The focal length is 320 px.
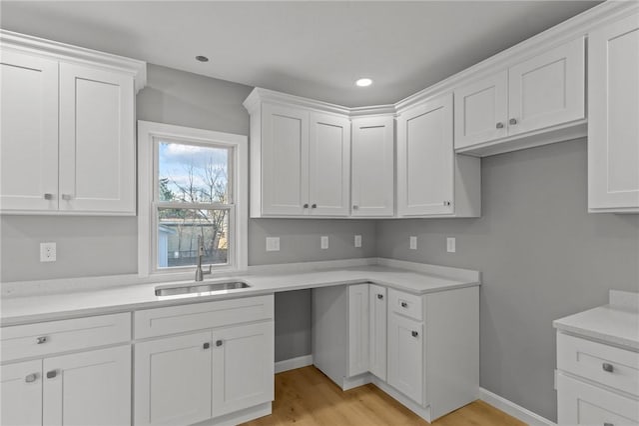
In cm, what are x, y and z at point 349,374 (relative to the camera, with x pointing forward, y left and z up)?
(260, -25, -131)

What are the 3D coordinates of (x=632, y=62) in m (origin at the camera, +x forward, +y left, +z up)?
(1.49, -1.46, 0.70)

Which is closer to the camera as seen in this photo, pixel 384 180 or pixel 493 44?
pixel 493 44

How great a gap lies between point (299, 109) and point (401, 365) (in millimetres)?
2196

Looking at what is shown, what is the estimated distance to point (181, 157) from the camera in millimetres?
2686

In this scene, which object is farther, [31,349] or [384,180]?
[384,180]

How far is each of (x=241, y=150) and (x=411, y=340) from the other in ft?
6.77

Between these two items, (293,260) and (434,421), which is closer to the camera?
(434,421)

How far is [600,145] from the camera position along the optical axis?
5.26 feet

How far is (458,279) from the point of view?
2.62 m

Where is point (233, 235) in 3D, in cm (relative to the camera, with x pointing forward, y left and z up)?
(285, 77, -20)

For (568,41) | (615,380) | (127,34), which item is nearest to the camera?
(615,380)

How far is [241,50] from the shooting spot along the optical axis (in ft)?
7.55

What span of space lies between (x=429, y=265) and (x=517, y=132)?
1.38 metres

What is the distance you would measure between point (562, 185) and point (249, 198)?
233cm

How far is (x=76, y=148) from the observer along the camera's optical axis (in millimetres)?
1969

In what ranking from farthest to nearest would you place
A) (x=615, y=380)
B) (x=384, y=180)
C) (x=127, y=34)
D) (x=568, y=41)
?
(x=384, y=180) → (x=127, y=34) → (x=568, y=41) → (x=615, y=380)

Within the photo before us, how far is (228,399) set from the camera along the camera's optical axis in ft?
6.96

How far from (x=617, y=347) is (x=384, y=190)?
1855 mm

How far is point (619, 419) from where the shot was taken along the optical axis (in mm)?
1366

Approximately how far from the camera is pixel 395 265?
10.9ft

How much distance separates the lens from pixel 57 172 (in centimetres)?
192

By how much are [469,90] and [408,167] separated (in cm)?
75
